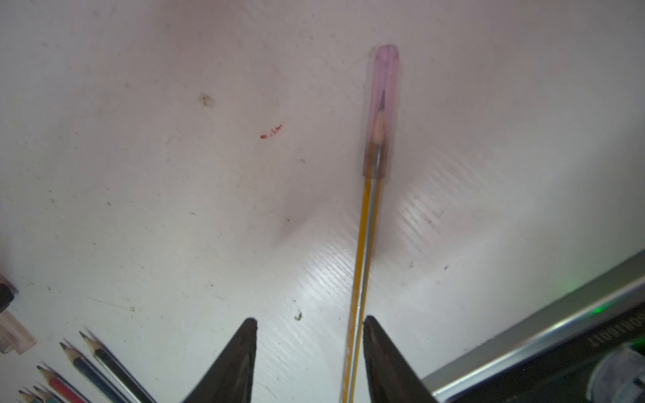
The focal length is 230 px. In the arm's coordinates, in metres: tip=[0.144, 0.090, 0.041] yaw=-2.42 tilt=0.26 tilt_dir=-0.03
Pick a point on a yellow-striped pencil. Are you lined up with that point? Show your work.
Yellow-striped pencil: pixel (362, 244)
Where the gripper would land: (325, 277)
Gap right in the picture ≈ 0.020 m
Gap up in the picture ≈ 0.021 m
Picture right, in the arm's axes = (cos(yaw), sin(yaw)) = (cos(-2.42), sin(-2.42)) = (-0.751, -0.661)
Picture up, in the arm's axes = (-sin(yaw), cos(yaw)) = (0.661, -0.751)
Move = gap right × picture right + gap up × picture up = 0.020 × (-0.751, -0.661) + 0.021 × (0.661, -0.751) = (-0.001, -0.029) m
Goal = tip + move = (0.144, 0.090) + (-0.001, -0.029) = (0.143, 0.061) m
Length of the move = √((-0.001)² + (-0.029)²) = 0.029 m
Lined up (within 0.02 m)? 0.029 ≥ 0.02, so no
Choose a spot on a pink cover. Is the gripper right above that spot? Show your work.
Pink cover: pixel (382, 104)
Where the gripper would land: (325, 277)
Gap right in the picture ≈ 0.024 m
Gap up in the picture ≈ 0.086 m
Picture right, in the arm's axes = (cos(yaw), sin(yaw)) = (cos(-2.42), sin(-2.42)) = (-0.751, -0.661)
Picture up, in the arm's axes = (-sin(yaw), cos(yaw)) = (0.661, -0.751)
Move = gap right × picture right + gap up × picture up = 0.024 × (-0.751, -0.661) + 0.086 × (0.661, -0.751) = (0.039, -0.080) m
Goal = tip + move = (0.144, 0.090) + (0.039, -0.080) = (0.183, 0.010) m
Length of the move = √(0.039² + (-0.080)²) = 0.089 m
Lined up (within 0.02 m)? 0.089 ≥ 0.02, so no
